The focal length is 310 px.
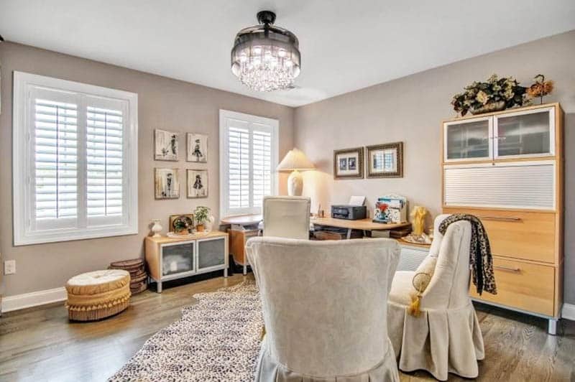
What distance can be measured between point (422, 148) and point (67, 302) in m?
3.94

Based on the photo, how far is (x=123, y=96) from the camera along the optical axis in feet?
11.5

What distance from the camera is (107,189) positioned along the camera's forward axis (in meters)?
3.41

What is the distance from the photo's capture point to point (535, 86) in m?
2.65

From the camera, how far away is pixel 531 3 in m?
2.27

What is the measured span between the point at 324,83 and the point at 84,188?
3.06 metres

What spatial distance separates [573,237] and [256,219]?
10.9ft

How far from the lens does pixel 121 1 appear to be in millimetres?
2242

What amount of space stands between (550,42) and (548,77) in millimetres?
311

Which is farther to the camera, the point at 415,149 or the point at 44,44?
the point at 415,149

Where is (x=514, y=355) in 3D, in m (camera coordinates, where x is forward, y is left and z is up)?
(2.18, -1.60, -1.16)

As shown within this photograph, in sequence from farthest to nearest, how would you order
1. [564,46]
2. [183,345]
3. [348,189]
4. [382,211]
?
[348,189]
[382,211]
[564,46]
[183,345]

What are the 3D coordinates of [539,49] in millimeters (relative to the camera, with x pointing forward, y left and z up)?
(2857, -2319, 1307)

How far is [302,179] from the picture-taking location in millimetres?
4523

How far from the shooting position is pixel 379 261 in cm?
129

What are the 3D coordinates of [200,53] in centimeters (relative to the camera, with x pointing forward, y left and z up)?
(314, 88, 139)

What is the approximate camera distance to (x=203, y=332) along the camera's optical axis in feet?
8.23

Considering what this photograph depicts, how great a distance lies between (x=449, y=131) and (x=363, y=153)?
4.44 ft

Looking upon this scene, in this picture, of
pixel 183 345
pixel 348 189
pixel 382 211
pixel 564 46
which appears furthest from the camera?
pixel 348 189

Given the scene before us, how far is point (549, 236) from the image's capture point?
2.47m

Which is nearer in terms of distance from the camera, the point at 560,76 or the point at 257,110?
the point at 560,76

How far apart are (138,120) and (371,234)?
3067 mm

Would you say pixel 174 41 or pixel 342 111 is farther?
pixel 342 111
